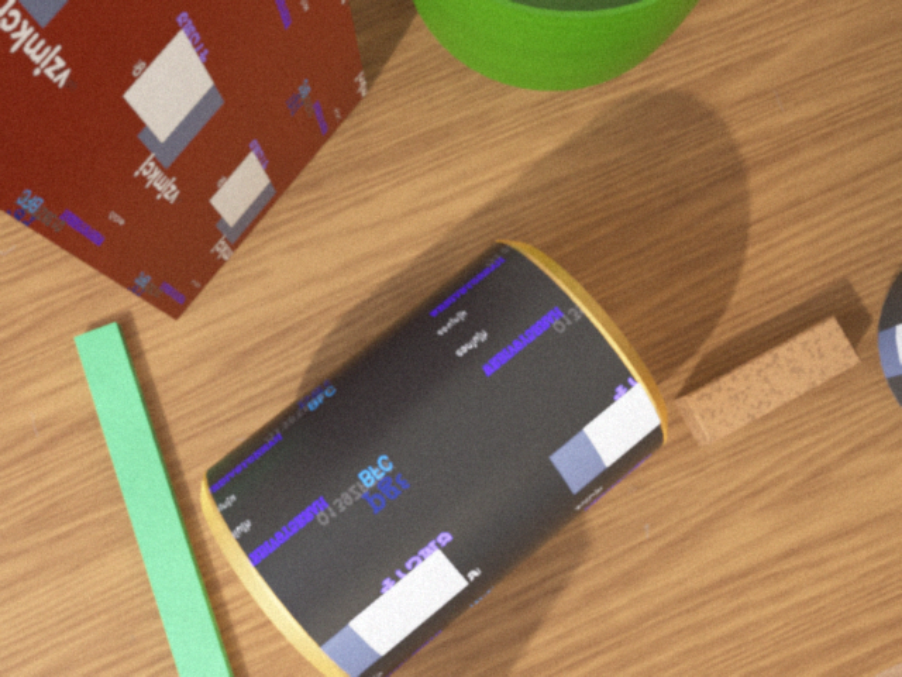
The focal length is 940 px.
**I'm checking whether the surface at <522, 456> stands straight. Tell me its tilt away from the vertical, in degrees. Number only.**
69

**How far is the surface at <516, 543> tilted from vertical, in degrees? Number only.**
34

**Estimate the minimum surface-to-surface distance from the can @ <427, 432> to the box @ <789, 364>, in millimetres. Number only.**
17

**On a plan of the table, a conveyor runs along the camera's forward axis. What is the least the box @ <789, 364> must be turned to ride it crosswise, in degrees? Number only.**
28

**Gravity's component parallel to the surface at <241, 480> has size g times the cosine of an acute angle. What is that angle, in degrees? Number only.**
47

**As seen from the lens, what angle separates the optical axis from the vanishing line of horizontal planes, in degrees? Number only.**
81

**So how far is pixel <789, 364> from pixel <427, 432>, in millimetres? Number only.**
127

